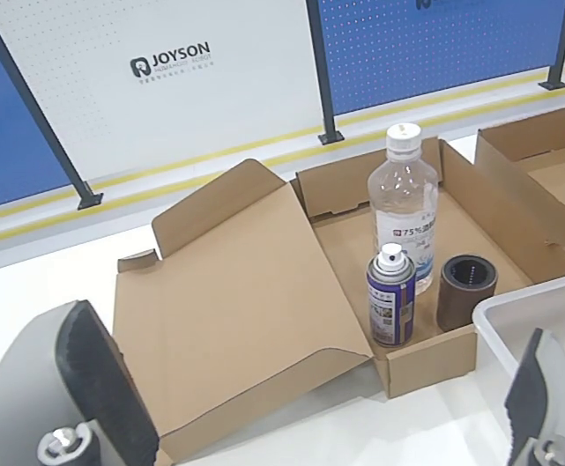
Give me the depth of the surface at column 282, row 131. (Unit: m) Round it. I'd say 2.67m.
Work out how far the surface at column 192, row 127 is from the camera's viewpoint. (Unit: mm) Roughly 2579mm from the viewpoint.
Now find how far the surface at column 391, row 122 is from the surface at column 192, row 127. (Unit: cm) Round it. My estimate is 118cm.
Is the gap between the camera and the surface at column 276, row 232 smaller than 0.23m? no
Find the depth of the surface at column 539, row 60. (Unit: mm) Somewhere near 2619mm.
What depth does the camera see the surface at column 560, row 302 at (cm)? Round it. Roughly 33cm from the viewpoint.
